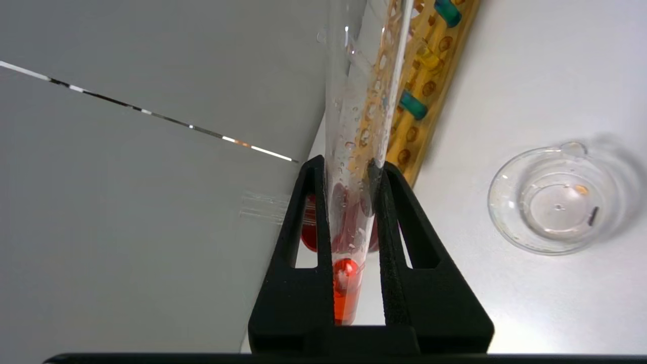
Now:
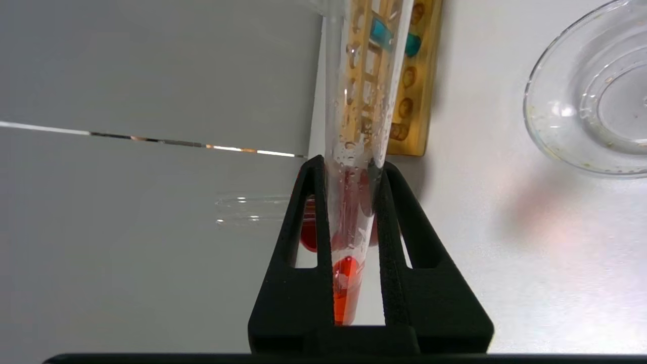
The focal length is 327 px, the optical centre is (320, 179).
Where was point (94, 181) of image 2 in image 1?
[126, 149]
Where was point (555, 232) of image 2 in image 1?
[486, 274]
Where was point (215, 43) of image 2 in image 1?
[255, 53]
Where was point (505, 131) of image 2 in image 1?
[471, 198]
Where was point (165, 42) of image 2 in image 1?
[215, 43]
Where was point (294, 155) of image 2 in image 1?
[291, 160]
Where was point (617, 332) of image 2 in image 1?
[506, 343]
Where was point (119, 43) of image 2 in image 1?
[177, 35]
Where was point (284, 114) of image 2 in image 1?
[295, 125]
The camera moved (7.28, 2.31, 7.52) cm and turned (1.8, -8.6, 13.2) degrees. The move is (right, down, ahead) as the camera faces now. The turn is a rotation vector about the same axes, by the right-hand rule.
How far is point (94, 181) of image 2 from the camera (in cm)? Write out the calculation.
In image 1: (126, 149)
Lens distortion: small
Without the rotation = (126, 149) rotated by (-1.8, 8.6, -13.2) degrees = (187, 197)
Parallax in x = 187 − 94 = 93 px
Pixels from centre = 187 − 320 = -133 px
Depth = (focal length × move right − pixels from centre × move ahead) / parallax = (327 × 7.28 − (-133) × 7.52) / 93 = (2380.56 − (-1000.16)) / 93 = 3380.72 / 93 = 36.4 cm
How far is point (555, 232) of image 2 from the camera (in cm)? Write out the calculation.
In image 1: (486, 274)
Lens distortion: small
Without the rotation = (486, 274) rotated by (-1.8, 8.6, -13.2) degrees = (576, 244)
Parallax in x = 576 − 555 = 21 px
Pixels from centre = 576 − 320 = 256 px
Depth = (focal length × move right − pixels from centre × move ahead) / parallax = (327 × 7.28 − 256 × 7.52) / 21 = (2380.56 − 1925.12) / 21 = 455.44 / 21 = 21.7 cm
